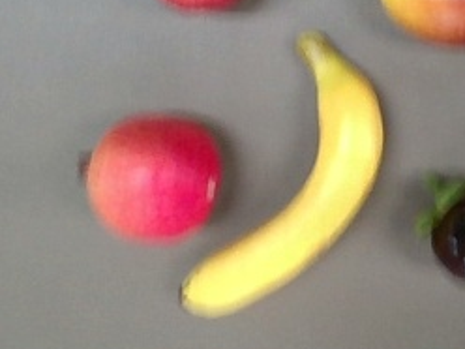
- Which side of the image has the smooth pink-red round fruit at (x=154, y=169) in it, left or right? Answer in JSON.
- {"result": "left"}
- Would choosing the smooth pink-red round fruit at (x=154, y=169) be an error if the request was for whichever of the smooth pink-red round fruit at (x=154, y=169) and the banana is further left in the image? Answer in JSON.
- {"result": "no"}
